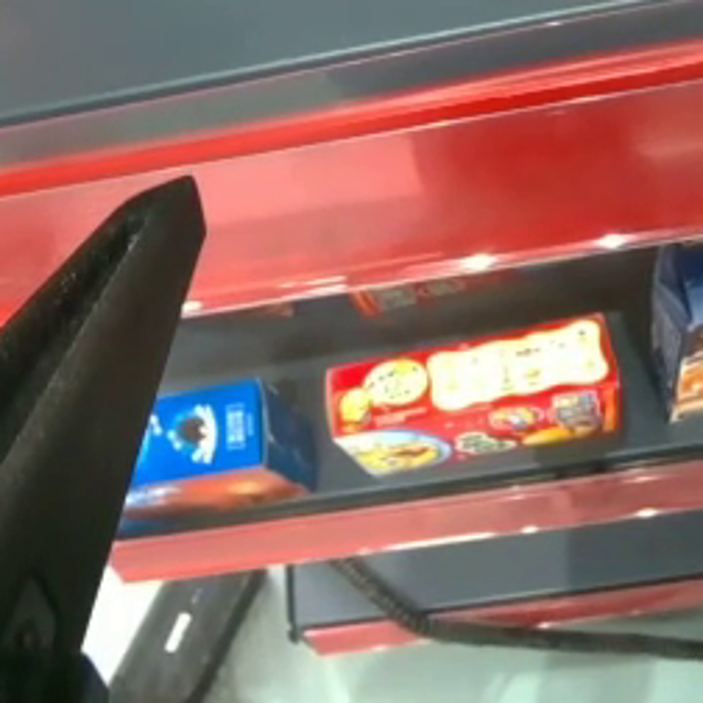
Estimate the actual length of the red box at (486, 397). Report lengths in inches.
Approx. 6 inches.
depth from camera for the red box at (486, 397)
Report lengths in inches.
Approx. 18 inches.
